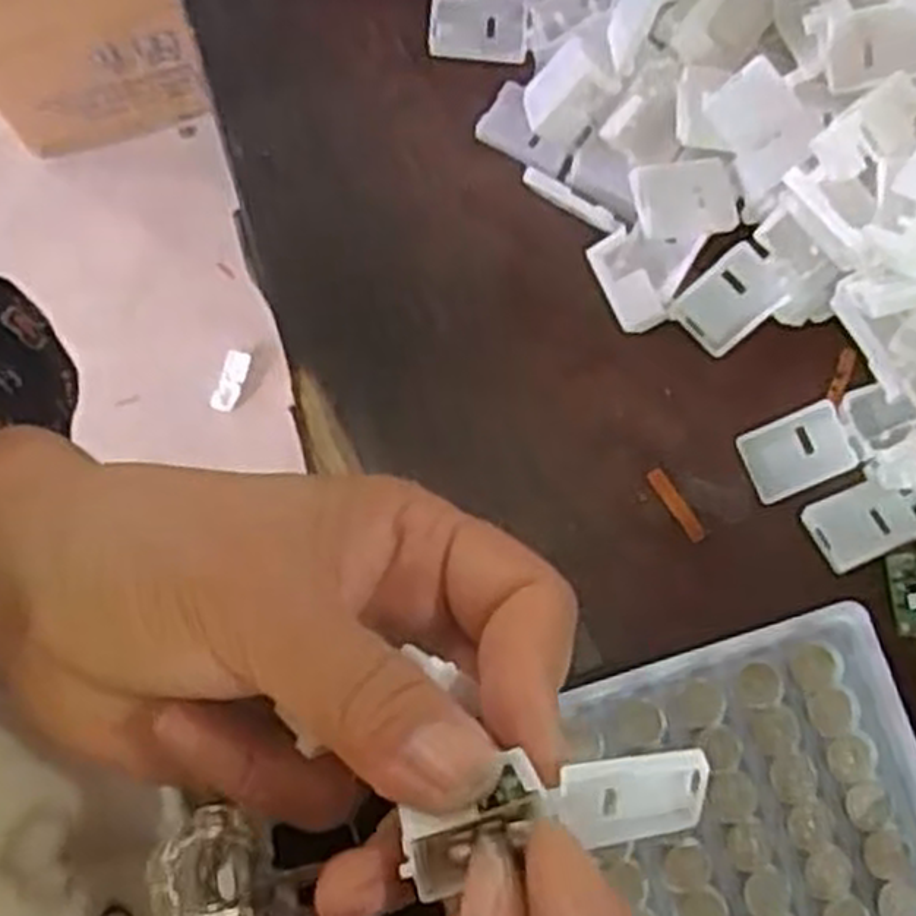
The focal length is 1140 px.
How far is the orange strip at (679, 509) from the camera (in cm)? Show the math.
Edges: (650, 470), (702, 540)
Actual span ≈ 2.3 cm
Apparent span = √((702 - 650)² + (540 - 470)²) = 87 px
Distance = focal length · actual span / apparent span = 1140 · 2.3 / 87 = 30.1 cm
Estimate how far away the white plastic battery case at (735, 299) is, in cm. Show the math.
Edges: (695, 340), (777, 265)
Actual span ≈ 2.9 cm
Apparent span = √((777 - 695)² + (340 - 265)²) = 111 px
Distance = focal length · actual span / apparent span = 1140 · 2.9 / 111 = 29.8 cm
